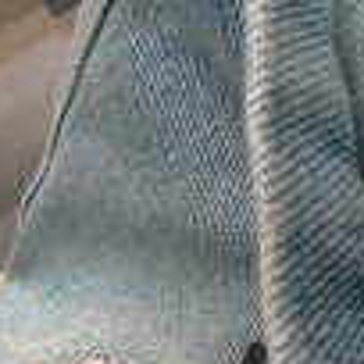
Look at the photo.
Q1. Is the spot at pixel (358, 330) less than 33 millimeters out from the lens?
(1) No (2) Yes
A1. 1

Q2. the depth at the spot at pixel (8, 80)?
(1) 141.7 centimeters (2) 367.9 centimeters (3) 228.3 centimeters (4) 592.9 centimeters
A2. 3

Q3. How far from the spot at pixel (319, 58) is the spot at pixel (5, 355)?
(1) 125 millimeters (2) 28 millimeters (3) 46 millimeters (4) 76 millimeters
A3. 4

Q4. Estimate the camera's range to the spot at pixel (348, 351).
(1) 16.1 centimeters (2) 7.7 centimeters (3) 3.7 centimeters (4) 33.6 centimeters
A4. 2

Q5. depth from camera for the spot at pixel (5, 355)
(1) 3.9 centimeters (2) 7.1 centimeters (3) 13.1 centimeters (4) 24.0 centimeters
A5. 3

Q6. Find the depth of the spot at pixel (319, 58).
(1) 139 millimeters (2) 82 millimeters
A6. 2

